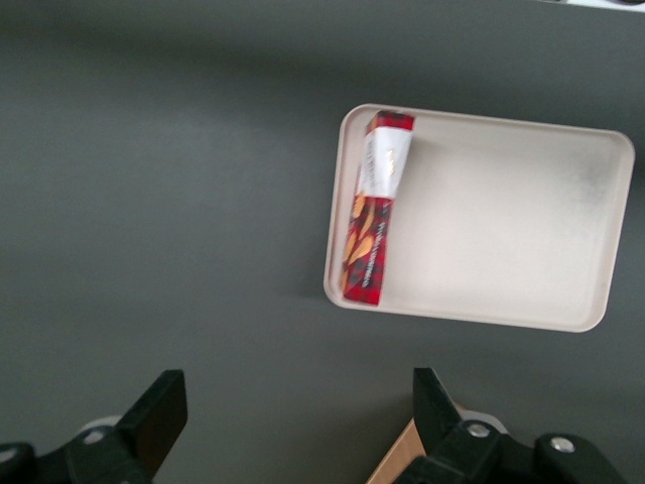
The range offset of the point at x=323, y=122 beyond the point at x=138, y=426 is 39.7 centimeters.
The range offset of the point at x=40, y=218 beyond the point at x=373, y=201 is 9.7 centimeters.
The range offset of the point at x=484, y=212 beyond the point at x=459, y=444 is 41.8 centimeters.
